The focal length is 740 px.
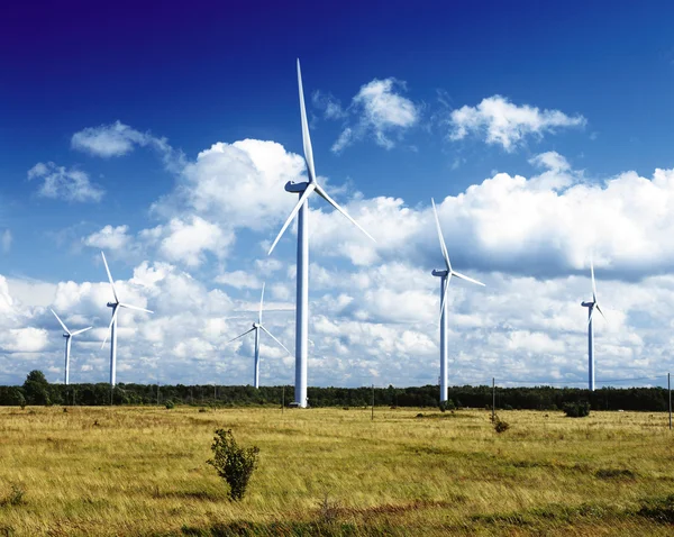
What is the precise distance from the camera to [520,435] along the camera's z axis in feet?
192

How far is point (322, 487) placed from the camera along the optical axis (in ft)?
95.5

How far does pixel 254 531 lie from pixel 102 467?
21.2m

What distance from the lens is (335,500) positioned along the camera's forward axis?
2378 centimetres

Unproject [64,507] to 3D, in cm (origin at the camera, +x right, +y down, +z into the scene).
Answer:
(-896, 785, 2445)

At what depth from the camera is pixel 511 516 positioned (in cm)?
1911

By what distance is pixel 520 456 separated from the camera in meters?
41.0

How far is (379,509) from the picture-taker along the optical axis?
21.5 m

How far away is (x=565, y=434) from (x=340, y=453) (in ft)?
78.0

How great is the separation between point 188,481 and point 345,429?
33535 mm

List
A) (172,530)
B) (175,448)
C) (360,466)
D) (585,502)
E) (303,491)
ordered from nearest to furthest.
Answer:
(172,530) < (585,502) < (303,491) < (360,466) < (175,448)

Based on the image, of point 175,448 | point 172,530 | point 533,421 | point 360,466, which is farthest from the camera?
point 533,421

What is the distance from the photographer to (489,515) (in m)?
19.6

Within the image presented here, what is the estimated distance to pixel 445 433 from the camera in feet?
197

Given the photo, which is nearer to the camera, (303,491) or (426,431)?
(303,491)

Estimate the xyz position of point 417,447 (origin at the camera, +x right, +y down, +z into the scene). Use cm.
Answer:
(508, 1133, 4703)

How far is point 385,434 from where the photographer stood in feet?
193

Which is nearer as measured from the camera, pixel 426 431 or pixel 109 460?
pixel 109 460

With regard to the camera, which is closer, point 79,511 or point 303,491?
point 79,511

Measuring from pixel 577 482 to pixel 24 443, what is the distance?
1396 inches

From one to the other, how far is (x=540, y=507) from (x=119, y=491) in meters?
15.7

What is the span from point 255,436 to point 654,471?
1198 inches

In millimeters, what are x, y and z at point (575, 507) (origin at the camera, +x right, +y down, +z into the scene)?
(6594, 6594, 20547)
